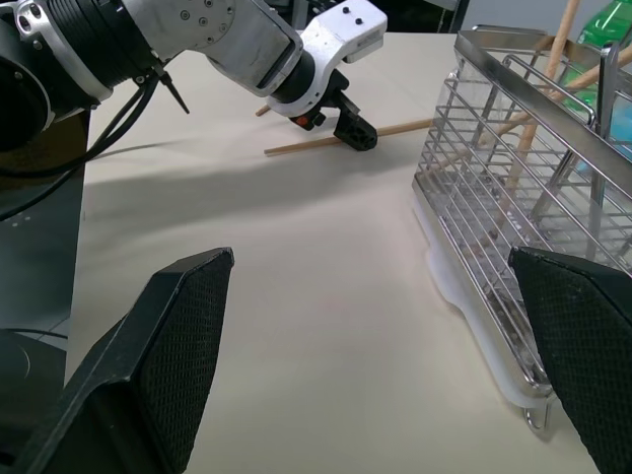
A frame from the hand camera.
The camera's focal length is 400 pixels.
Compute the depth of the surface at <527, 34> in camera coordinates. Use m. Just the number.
0.261

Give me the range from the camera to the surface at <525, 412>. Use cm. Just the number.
22.6

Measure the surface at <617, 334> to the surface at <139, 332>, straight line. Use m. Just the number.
0.077

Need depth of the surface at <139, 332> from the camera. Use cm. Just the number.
6.2

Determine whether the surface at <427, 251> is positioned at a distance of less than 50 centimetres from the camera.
yes

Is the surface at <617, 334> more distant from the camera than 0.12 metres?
no

